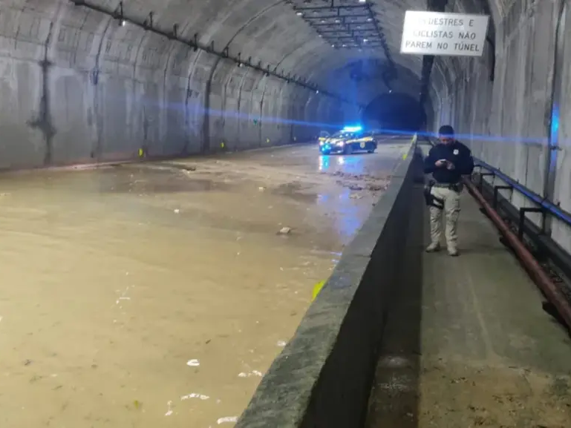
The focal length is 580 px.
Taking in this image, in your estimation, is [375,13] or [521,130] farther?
[375,13]

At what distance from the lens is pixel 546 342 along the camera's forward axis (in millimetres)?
5062

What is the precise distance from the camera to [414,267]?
7.64 meters

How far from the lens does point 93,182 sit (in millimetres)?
15130

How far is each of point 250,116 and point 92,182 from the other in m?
21.6

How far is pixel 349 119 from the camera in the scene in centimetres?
6105

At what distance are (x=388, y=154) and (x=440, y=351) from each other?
2636 cm

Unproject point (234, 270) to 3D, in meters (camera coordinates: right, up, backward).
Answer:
(-0.61, -0.67, -6.89)

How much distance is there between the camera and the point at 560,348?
493 cm

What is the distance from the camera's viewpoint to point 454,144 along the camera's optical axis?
807cm

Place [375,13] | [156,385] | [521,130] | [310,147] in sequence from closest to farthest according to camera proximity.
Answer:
[156,385] → [521,130] → [375,13] → [310,147]

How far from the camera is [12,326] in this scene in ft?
15.9

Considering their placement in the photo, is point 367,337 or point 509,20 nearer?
point 367,337

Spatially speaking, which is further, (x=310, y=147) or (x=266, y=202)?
(x=310, y=147)

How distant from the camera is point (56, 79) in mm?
18241

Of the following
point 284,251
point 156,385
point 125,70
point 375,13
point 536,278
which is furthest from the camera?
point 375,13

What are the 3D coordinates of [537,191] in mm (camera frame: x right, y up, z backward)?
(3398, 311, -8023)

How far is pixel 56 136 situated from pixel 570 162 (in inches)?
630

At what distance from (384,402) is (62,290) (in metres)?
3.49

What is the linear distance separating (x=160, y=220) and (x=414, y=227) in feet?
14.9

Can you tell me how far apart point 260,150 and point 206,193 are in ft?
70.5

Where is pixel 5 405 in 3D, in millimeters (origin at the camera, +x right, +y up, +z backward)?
(-1736, -1188, -3566)

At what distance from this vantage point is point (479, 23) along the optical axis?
1133 cm
